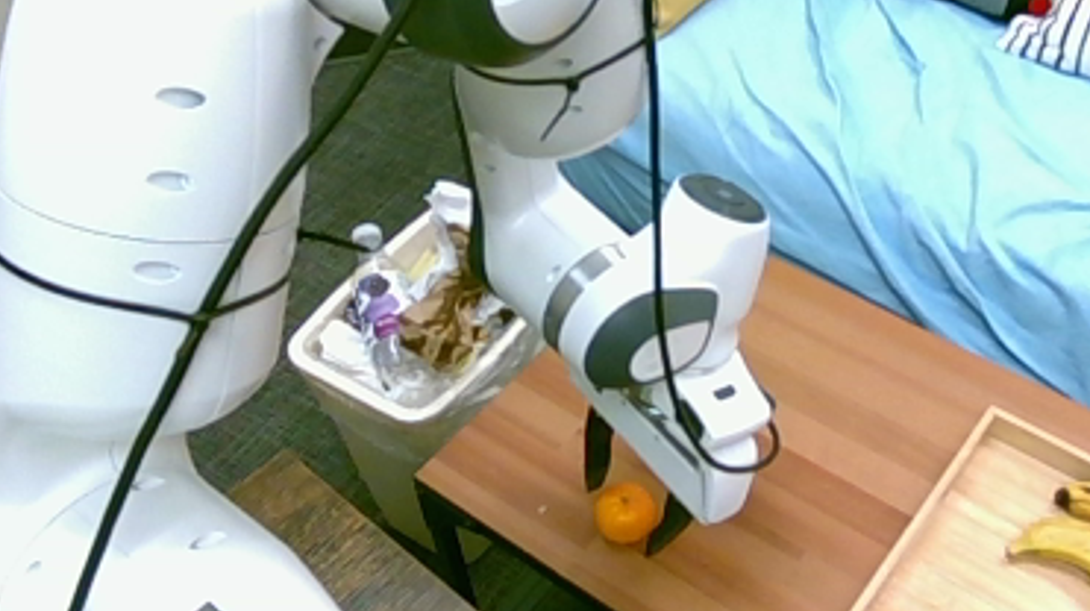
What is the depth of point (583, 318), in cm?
80.2
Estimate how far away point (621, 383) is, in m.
0.809
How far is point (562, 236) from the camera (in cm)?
82.9
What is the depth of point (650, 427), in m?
0.970
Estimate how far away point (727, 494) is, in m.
0.926
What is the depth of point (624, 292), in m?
0.797
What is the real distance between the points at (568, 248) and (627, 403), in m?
0.207
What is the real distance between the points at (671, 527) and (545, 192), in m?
0.336
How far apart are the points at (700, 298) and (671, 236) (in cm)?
4.8
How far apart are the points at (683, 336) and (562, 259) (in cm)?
9.9
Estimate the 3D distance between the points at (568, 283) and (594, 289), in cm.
2.1
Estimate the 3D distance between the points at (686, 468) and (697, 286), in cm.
19.1
